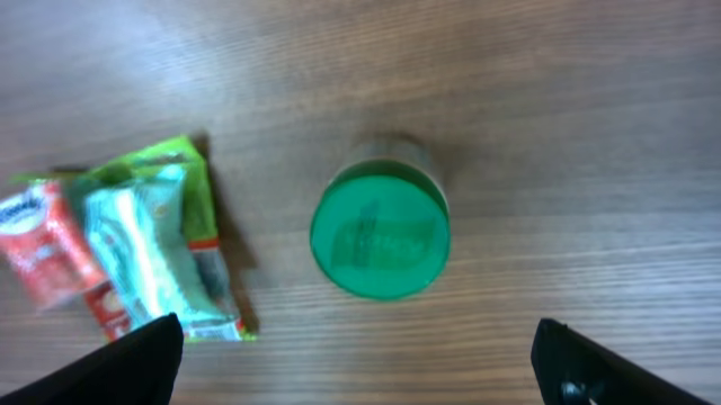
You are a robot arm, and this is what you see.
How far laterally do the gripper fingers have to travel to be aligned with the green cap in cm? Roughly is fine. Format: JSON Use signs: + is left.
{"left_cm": -1}
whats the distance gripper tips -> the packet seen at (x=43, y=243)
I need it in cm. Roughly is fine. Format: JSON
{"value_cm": 24}
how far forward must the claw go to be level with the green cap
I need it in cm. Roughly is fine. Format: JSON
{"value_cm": 7}
